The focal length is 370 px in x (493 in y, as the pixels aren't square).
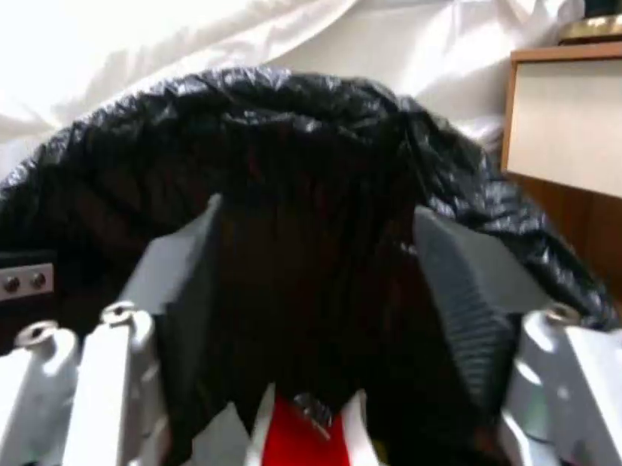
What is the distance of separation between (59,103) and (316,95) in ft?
1.22

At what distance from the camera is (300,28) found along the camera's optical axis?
481mm

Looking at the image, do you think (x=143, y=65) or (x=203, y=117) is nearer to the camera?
(x=203, y=117)

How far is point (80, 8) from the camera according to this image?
397 mm

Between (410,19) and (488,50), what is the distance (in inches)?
6.10

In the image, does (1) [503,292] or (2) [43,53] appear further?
(2) [43,53]

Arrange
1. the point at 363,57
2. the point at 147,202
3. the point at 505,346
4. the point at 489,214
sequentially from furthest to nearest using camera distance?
the point at 363,57
the point at 147,202
the point at 489,214
the point at 505,346

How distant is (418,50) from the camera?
0.59 m

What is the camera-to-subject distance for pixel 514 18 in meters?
0.65

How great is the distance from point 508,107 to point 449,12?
0.17 metres

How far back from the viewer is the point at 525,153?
0.66 m

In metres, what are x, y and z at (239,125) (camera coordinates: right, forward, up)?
(-0.030, 0.152, 0.034)

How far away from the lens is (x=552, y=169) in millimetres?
625

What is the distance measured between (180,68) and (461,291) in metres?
0.41

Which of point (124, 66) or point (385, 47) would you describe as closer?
point (124, 66)

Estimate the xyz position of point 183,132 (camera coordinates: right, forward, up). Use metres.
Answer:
(-0.055, 0.154, 0.032)

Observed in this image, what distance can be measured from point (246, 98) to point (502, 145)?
67.2 centimetres

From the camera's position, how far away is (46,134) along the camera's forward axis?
387 mm

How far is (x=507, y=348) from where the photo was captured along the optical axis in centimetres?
8.1

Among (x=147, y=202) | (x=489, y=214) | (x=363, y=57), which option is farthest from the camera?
(x=363, y=57)

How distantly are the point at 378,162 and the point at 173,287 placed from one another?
9.9 cm

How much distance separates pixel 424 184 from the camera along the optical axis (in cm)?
15.3

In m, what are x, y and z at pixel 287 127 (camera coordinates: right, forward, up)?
(-0.010, 0.151, 0.032)
